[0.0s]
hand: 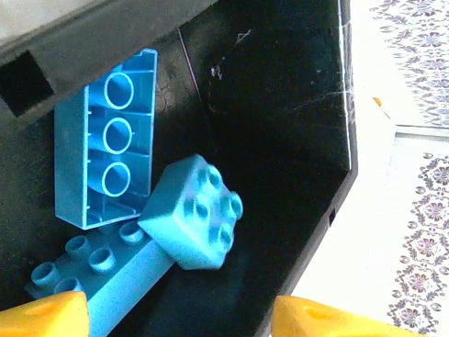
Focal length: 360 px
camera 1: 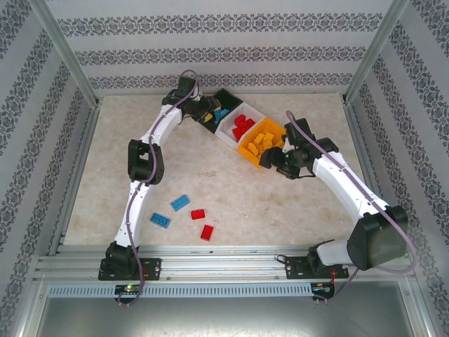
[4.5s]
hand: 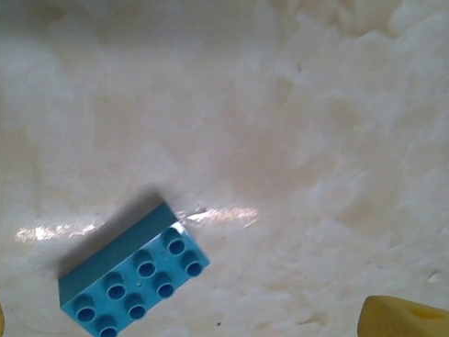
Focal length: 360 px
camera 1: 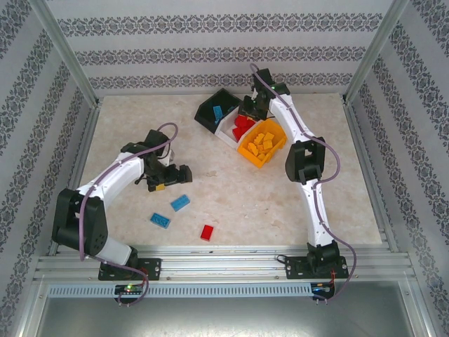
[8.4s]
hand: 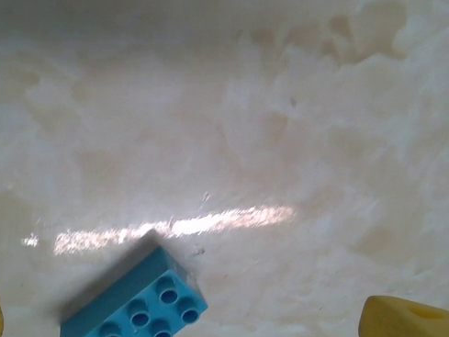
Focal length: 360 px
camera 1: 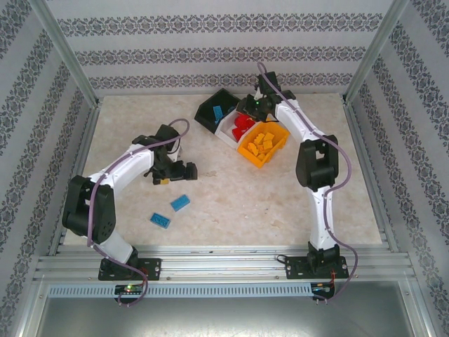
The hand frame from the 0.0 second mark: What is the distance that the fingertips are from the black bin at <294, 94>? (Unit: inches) 4.3
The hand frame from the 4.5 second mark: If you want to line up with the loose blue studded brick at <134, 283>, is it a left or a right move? left
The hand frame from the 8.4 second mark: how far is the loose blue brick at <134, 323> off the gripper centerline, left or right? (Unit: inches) 0.8 left
